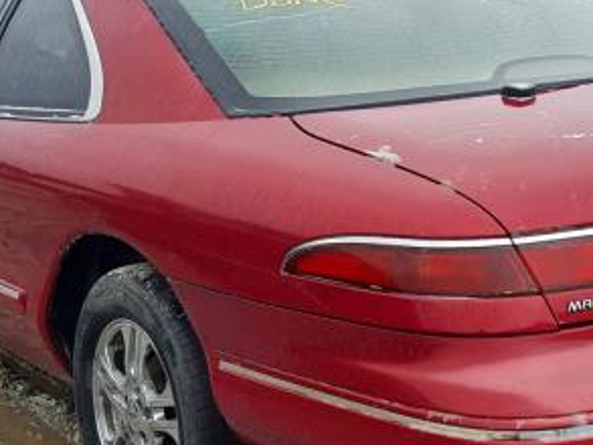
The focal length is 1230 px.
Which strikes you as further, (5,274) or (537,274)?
(5,274)

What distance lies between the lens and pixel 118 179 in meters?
2.90

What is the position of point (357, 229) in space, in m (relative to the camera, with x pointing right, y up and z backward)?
(0.11, -0.01, -2.25)

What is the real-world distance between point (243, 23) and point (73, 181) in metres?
0.57

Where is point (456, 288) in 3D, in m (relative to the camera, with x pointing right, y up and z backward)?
(0.28, -0.12, -2.15)

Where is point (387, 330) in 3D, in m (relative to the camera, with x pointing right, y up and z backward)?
(0.16, -0.19, -2.20)

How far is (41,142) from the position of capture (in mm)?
3278

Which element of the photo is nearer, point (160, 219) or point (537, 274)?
point (537, 274)

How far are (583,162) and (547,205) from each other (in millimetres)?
153

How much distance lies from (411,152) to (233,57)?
2.35 ft

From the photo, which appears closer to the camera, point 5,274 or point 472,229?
point 472,229

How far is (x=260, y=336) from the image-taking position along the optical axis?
2.46 meters

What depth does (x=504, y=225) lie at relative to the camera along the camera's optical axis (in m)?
2.16

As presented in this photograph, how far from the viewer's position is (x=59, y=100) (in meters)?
3.33

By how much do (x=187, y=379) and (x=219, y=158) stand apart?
19.7 inches

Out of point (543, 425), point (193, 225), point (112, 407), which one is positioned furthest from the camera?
point (112, 407)

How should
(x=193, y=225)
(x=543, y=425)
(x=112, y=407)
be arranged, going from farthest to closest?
1. (x=112, y=407)
2. (x=193, y=225)
3. (x=543, y=425)

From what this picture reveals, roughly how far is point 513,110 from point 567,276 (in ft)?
1.98

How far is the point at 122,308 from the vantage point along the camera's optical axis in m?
2.94

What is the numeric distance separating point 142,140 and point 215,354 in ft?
1.85

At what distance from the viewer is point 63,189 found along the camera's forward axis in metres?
3.12

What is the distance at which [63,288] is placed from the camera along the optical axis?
3.36m

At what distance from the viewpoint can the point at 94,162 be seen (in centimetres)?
301
